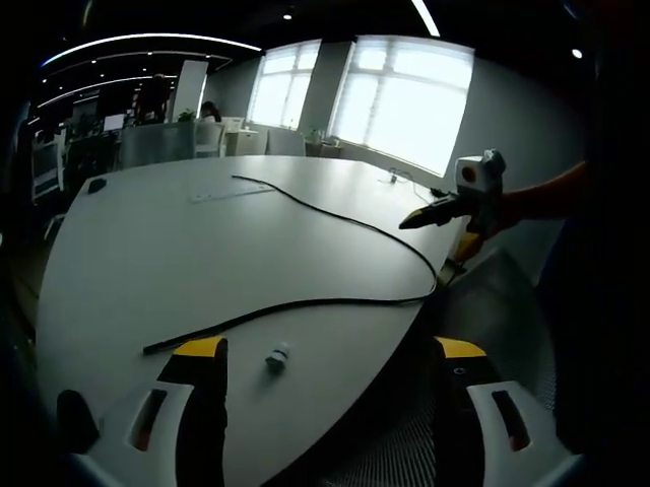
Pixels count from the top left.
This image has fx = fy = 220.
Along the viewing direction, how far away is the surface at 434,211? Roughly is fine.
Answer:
Approximately 31cm
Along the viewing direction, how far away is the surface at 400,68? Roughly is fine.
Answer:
Approximately 205cm
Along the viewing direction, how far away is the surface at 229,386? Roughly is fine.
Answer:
Approximately 17cm
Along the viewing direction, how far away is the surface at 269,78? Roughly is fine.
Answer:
Approximately 364cm
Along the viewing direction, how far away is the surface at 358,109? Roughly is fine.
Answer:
Approximately 268cm
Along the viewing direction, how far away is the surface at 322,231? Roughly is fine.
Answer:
Approximately 52cm
